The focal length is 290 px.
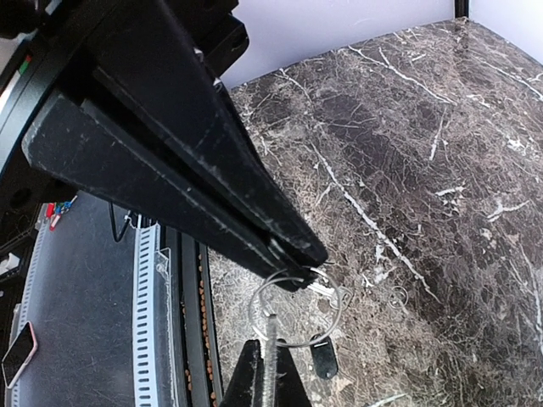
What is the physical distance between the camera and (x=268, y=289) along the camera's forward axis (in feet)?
1.050

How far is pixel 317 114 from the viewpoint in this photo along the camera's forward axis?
0.456 meters

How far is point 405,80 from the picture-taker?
43.5 cm

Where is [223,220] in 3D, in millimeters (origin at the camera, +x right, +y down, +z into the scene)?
(-9, 4, 65)

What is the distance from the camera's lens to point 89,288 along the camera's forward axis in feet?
1.357

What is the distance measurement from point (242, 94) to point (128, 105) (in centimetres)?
55.7

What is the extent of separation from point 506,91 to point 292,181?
408 millimetres

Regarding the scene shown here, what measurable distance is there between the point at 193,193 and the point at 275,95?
0.511 meters

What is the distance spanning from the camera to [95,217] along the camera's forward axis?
1.685 ft

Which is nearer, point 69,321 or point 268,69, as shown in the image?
point 69,321

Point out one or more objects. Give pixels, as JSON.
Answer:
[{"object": "tiny loose wire ring", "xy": [338, 311]}]

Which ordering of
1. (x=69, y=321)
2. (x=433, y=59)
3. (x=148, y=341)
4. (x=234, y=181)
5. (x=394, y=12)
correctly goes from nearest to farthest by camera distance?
(x=234, y=181), (x=148, y=341), (x=69, y=321), (x=433, y=59), (x=394, y=12)

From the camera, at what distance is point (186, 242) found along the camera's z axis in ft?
1.340

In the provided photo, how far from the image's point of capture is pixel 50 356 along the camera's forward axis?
1.184ft

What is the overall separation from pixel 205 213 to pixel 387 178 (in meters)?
0.331

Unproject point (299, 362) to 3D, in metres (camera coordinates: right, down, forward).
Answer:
(0.037, 0.159, 0.262)

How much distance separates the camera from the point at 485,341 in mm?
202

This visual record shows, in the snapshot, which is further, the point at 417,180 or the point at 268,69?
the point at 268,69
